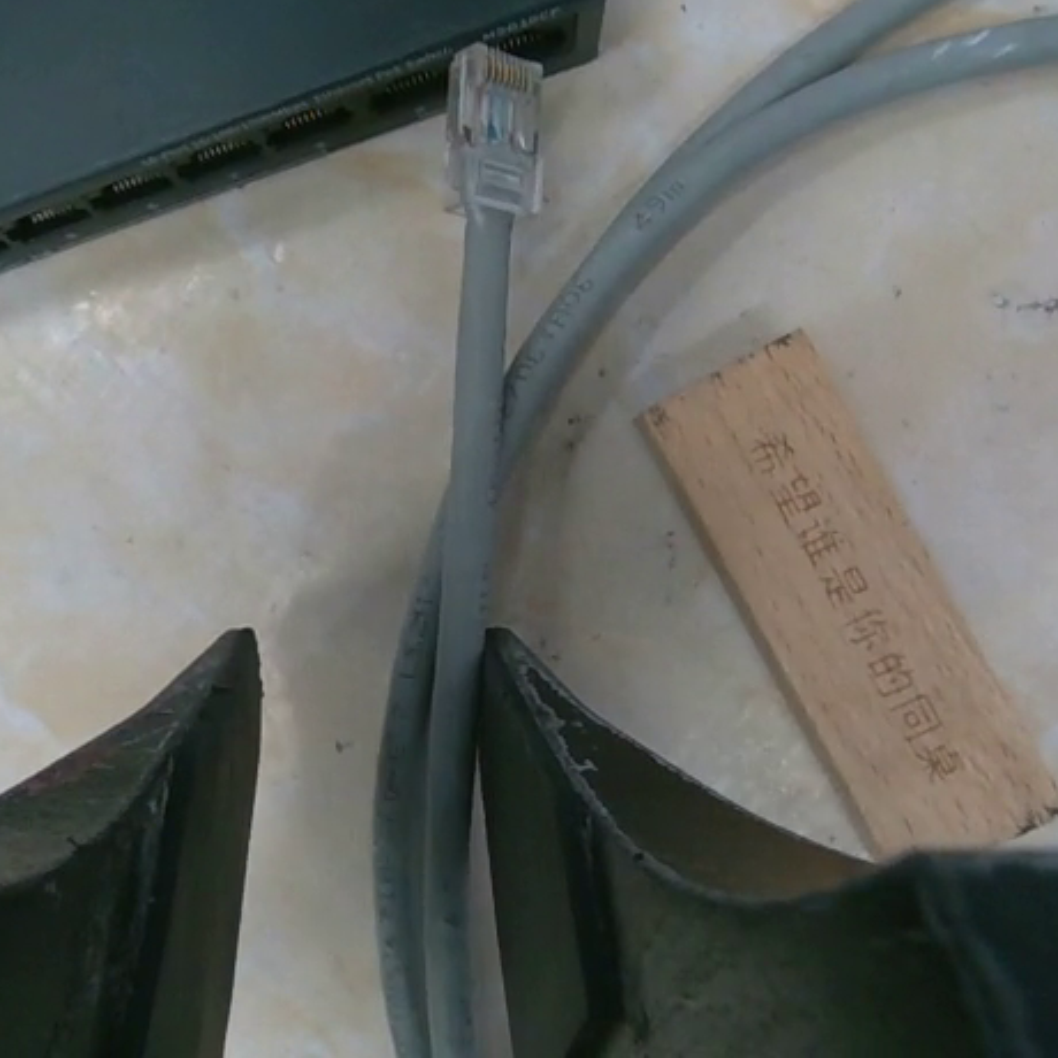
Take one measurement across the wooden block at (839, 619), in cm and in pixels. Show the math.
Real size ≈ 2.5 cm
Edge pixels: (771, 657), (935, 568)
Apparent size = √((935 - 771)² + (657 - 568)²) = 187 px
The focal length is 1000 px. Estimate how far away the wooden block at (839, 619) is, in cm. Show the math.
Distance = focal length × real size / apparent size = 1000 × 2.5 / 187 = 13.4 cm
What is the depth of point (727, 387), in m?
0.138
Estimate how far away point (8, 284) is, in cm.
16.9
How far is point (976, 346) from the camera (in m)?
0.145
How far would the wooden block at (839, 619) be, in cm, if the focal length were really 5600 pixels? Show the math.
Distance = focal length × real size / apparent size = 5600 × 2.5 / 187 = 74.9 cm
